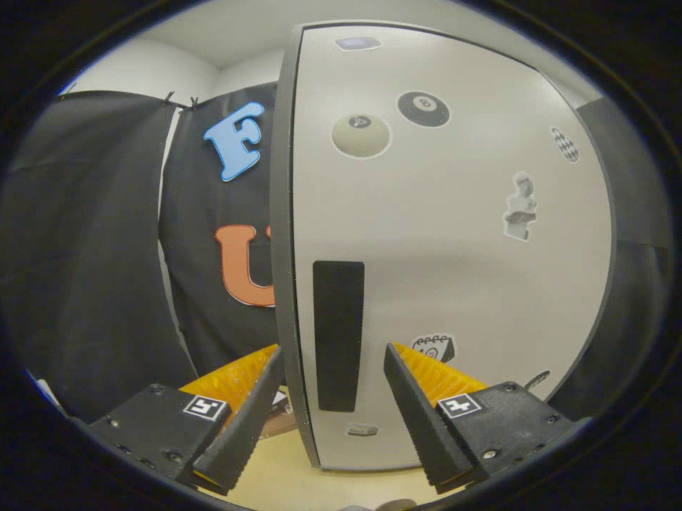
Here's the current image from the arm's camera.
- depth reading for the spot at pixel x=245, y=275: 0.757 m.
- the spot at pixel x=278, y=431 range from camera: 0.388 m.
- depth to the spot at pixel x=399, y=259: 0.165 m.
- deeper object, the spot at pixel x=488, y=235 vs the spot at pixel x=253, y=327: The spot at pixel x=253, y=327.
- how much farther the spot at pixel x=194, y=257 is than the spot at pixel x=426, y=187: 0.637 m.
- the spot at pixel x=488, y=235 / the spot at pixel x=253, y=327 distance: 0.809 m.
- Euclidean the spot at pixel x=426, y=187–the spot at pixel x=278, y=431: 0.627 m.
